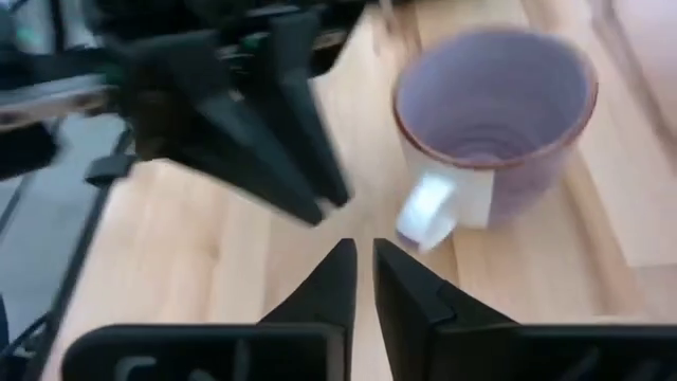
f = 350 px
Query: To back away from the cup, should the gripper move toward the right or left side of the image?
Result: left
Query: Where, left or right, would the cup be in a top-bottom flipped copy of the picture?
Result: right
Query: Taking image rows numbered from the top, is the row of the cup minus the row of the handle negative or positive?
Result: negative
